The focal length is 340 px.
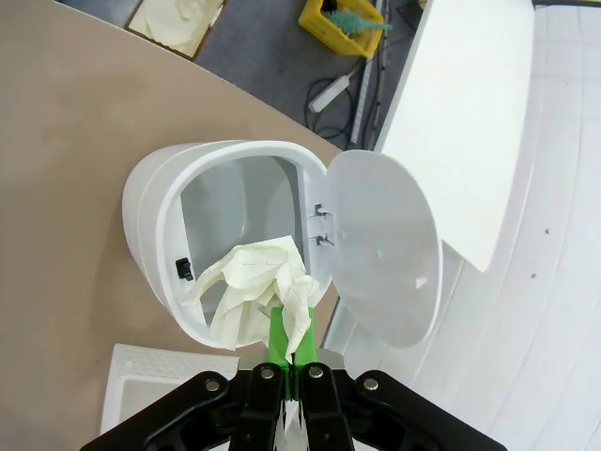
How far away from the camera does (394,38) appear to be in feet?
5.516

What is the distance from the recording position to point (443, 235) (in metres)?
0.639

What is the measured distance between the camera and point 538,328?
3.169ft

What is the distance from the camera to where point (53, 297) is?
0.247 m

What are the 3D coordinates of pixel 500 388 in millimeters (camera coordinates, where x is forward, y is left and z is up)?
(1001, -728, -561)

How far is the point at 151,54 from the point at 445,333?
1.350m

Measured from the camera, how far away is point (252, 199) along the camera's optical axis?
319 millimetres

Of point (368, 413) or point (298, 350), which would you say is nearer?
point (368, 413)

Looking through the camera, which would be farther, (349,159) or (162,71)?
(162,71)

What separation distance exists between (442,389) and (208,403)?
1366 millimetres

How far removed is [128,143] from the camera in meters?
0.265

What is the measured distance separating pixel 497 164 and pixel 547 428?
35.84 inches

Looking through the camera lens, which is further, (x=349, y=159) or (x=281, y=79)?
(x=281, y=79)

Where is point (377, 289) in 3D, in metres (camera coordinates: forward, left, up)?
(0.198, -0.045, -0.033)

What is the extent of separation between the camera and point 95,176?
25.3cm

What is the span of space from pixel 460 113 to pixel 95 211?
2.107 ft

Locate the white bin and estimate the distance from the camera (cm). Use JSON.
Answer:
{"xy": [151, 226], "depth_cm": 17.5}

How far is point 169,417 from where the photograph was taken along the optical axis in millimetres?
76
